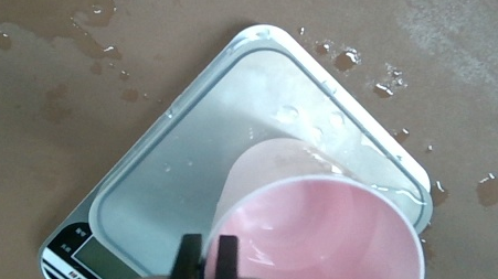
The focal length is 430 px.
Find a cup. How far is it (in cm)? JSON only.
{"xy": [317, 232], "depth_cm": 22.0}
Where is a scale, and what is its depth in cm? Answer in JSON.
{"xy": [263, 90], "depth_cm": 21.5}
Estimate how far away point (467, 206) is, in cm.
26.9
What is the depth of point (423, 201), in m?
0.23
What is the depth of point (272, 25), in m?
0.24
